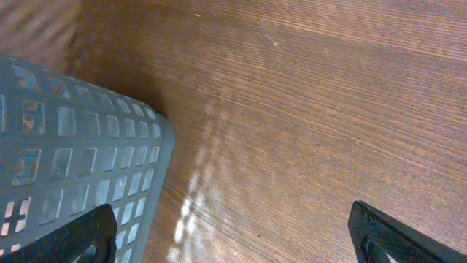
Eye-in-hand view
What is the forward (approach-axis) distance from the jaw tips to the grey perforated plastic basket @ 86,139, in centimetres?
10.3

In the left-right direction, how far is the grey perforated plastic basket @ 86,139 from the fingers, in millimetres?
left: 123

